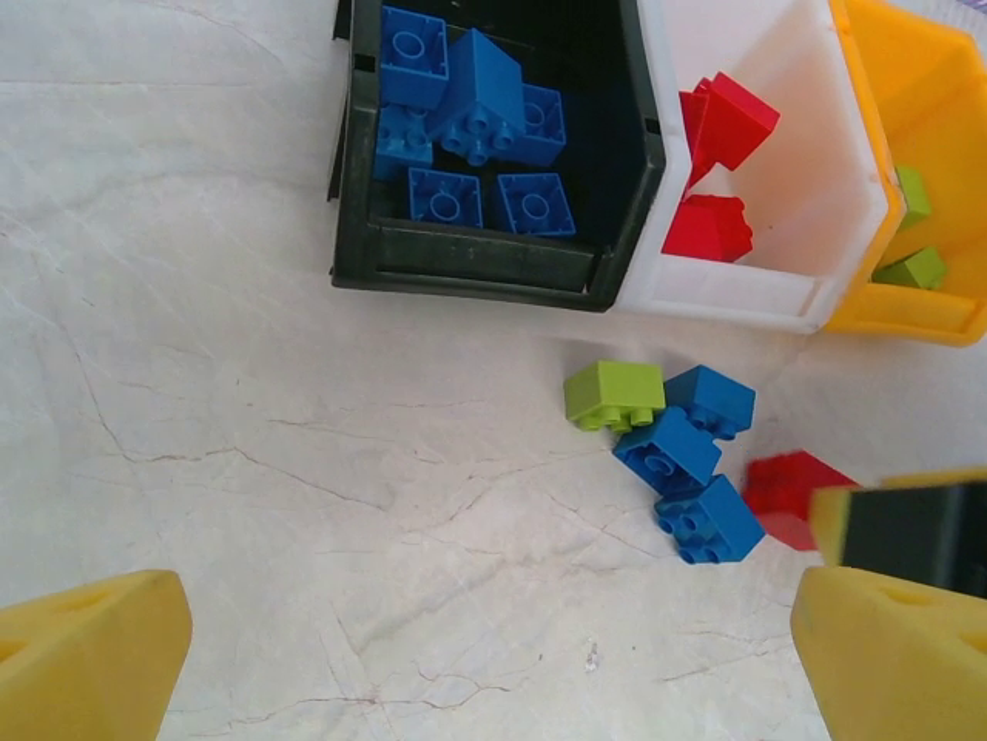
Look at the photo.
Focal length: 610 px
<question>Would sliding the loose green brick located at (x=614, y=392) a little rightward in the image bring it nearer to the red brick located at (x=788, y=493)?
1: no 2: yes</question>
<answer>2</answer>
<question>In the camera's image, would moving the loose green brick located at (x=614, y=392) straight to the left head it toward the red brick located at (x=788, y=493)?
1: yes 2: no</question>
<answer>2</answer>
